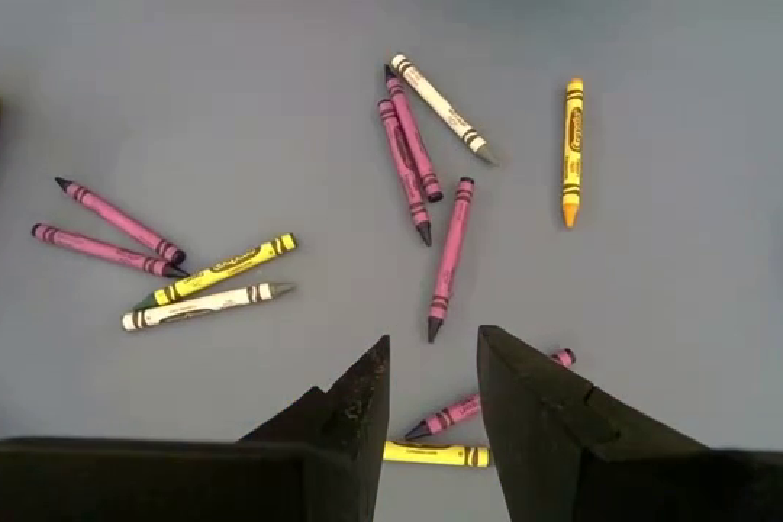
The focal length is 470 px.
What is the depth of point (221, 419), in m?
0.233
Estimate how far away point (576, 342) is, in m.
0.240
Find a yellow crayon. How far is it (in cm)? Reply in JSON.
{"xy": [273, 248], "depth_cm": 24.9}
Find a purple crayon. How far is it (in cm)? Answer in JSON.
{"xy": [398, 145], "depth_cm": 26.5}
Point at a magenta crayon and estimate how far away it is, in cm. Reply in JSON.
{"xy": [50, 234], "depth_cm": 25.4}
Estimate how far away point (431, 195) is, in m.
0.256
